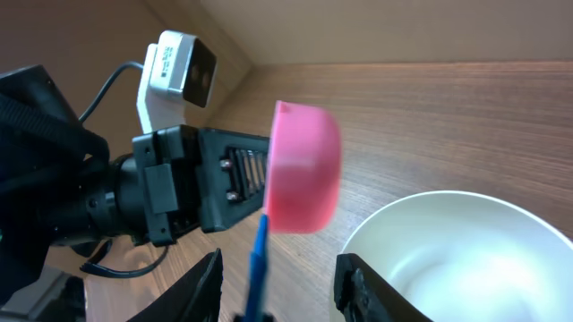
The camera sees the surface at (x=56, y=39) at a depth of 63 cm.
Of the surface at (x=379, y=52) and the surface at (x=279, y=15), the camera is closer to the surface at (x=379, y=52).
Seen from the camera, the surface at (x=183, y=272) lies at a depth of 55 cm.
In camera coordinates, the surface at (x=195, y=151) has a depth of 18 cm.
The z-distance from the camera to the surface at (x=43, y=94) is 18 cm.
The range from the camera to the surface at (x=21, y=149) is 17 cm.
